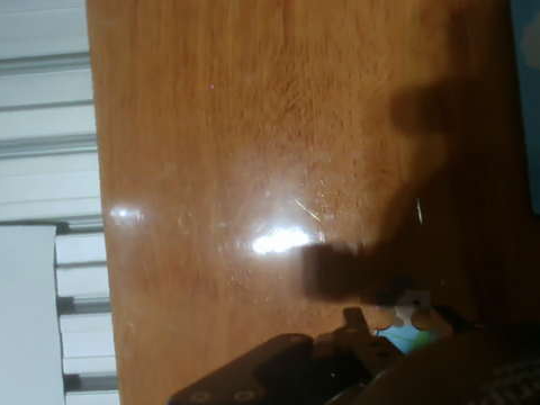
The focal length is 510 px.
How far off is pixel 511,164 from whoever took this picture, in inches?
Looks like 10.4in.
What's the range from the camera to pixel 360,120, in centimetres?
Estimated at 27.3cm.
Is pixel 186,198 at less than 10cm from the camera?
no
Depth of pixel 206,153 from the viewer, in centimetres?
Roughly 28.4cm.
